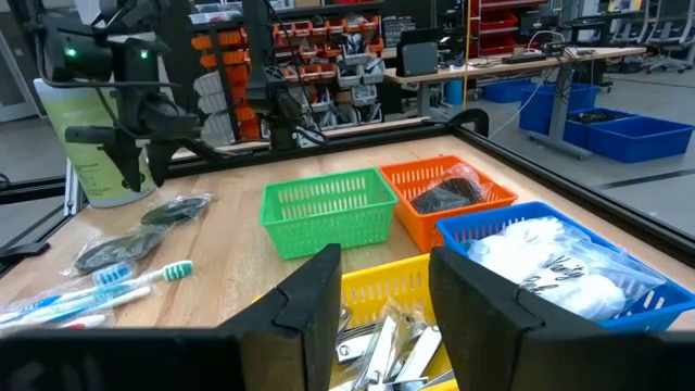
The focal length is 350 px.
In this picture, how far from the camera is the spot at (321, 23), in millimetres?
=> 2278 millimetres
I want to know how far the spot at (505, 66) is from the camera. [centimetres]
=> 248 centimetres
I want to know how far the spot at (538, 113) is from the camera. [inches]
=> 140 inches
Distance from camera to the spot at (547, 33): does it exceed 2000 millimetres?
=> Yes
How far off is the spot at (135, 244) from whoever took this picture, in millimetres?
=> 445 millimetres
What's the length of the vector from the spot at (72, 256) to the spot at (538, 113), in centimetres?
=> 398 centimetres
